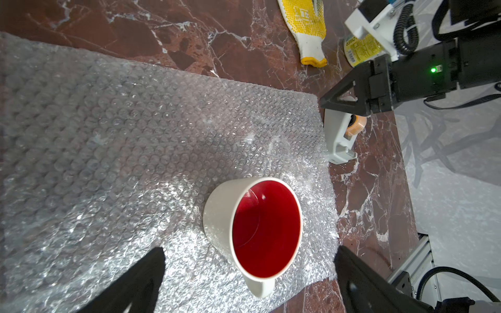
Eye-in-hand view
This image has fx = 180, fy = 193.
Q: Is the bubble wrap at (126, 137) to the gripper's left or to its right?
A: left
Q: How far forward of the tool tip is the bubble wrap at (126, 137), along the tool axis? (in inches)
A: 4.2 inches
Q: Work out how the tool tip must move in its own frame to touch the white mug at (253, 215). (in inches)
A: right by 0.2 inches, down by 3.4 inches and forward by 4.5 inches
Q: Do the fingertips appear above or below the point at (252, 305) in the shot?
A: above
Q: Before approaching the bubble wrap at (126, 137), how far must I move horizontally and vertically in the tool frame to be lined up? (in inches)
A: left by 5.0 inches and up by 0.9 inches
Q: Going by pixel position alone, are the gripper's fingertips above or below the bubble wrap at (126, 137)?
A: below
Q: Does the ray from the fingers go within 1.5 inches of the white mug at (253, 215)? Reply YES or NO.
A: NO
